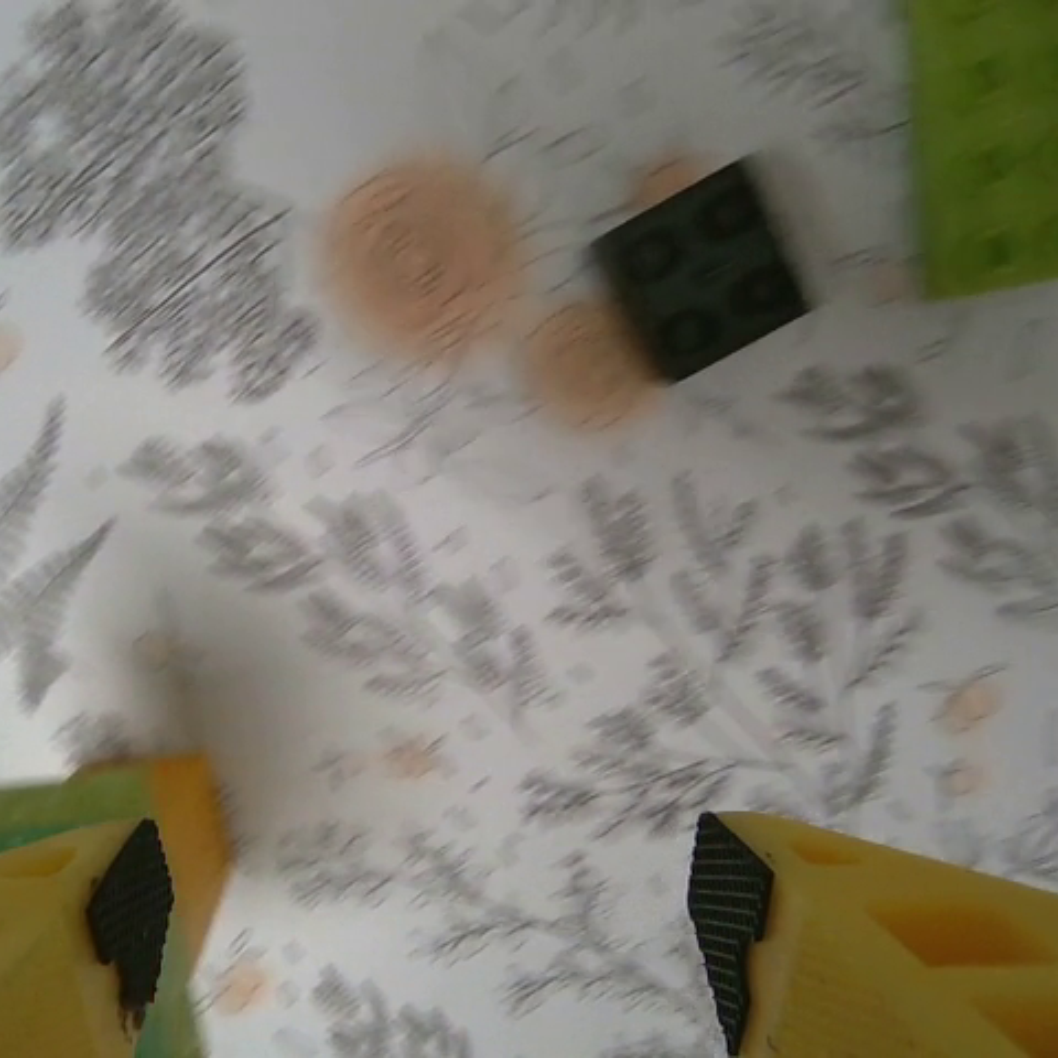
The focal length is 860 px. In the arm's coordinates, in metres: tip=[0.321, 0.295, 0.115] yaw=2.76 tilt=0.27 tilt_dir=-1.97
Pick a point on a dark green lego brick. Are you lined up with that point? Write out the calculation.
Dark green lego brick: pixel (702, 276)
Where the gripper would land: (423, 609)
Offset right in the image ≈ 0.056 m
Offset up in the image ≈ 0.070 m
Image right, in the arm's axes = (cos(yaw), sin(yaw)) = (cos(2.76), sin(2.76)) = (-0.928, 0.372)
Image up, in the arm's axes = (-sin(yaw), cos(yaw)) = (-0.372, -0.928)
Move = offset right * image right + offset up * image up = 0.056 * (-0.928, 0.372) + 0.070 * (-0.372, -0.928) = (-0.078, -0.044) m
Target = tip + move = (0.321, 0.295) + (-0.078, -0.044) = (0.243, 0.251) m
Length of the move = sqrt((-0.078)^2 + (-0.044)^2) = 0.090 m
Lined up (within 0.02 m)? 0.090 >= 0.02, so no
